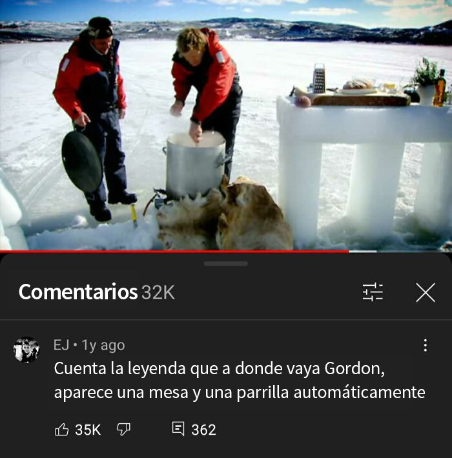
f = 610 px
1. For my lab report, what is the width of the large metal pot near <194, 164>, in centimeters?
51 centimeters
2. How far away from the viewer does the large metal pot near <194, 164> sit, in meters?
4.70 meters
